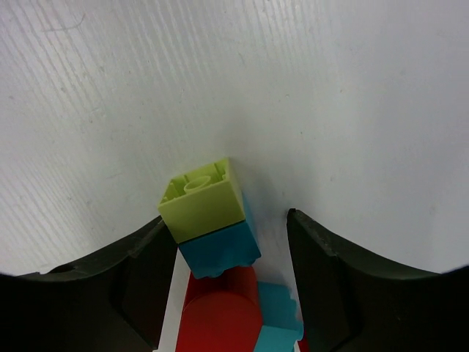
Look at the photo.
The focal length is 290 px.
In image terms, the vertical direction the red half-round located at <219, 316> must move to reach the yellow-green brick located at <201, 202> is up.
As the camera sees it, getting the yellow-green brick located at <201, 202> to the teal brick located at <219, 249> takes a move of 0.007 m right, 0.021 m down and 0.007 m forward.
